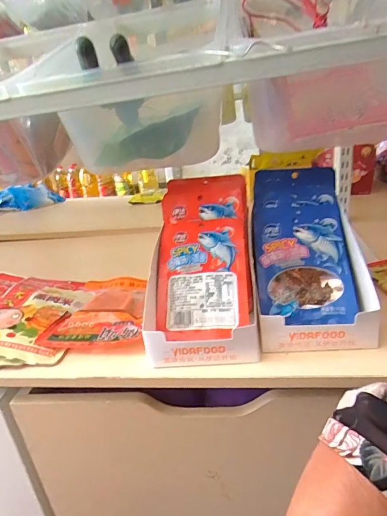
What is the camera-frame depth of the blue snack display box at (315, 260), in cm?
45.3
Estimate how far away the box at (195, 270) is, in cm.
45.8
